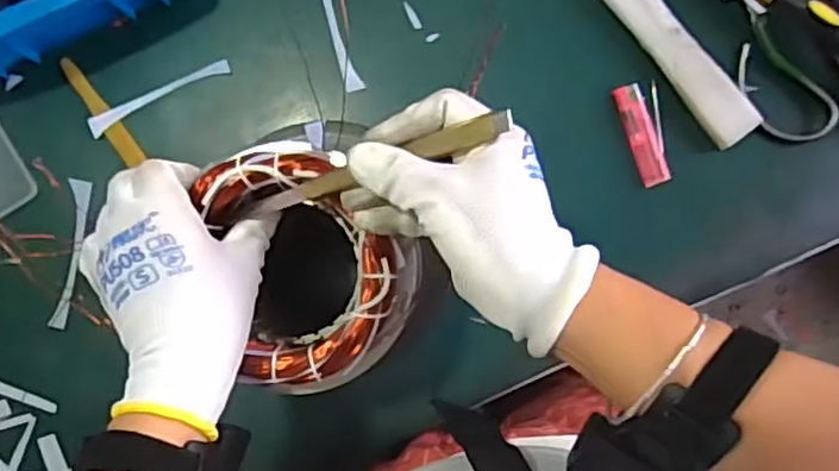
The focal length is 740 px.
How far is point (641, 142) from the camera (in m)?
0.56
